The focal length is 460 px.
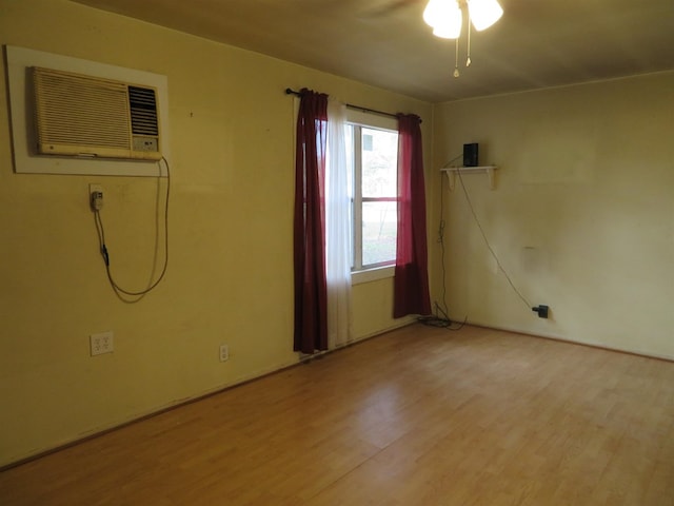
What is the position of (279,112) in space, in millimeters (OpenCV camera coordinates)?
(-433, -1061, 3467)

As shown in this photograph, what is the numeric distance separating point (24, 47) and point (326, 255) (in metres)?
2.38

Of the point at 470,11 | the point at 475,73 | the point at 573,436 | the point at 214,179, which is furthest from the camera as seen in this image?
the point at 475,73

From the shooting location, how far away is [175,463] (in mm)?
2367

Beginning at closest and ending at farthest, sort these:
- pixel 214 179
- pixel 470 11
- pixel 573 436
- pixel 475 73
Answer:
pixel 470 11, pixel 573 436, pixel 214 179, pixel 475 73

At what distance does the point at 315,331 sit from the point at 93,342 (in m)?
1.67

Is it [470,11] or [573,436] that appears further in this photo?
[573,436]

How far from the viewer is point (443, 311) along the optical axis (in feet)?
17.3

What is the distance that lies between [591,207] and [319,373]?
283 cm

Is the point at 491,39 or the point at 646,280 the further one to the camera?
the point at 646,280

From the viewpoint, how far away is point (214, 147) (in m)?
3.08

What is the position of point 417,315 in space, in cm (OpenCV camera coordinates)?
(90, 70, 513)

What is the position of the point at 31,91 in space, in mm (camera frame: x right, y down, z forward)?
(-1524, -805, 2289)

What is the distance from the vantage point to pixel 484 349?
4176 mm

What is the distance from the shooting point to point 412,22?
8.73ft

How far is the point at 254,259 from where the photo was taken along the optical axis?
3.38 m

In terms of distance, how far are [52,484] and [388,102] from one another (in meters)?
3.90

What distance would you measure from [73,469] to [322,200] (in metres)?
2.41

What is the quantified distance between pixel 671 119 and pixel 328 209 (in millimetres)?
2871

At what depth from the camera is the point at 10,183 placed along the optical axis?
2.27 metres

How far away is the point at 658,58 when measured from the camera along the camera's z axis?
338 centimetres

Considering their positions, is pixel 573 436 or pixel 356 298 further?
pixel 356 298

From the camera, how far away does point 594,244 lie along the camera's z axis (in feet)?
13.6
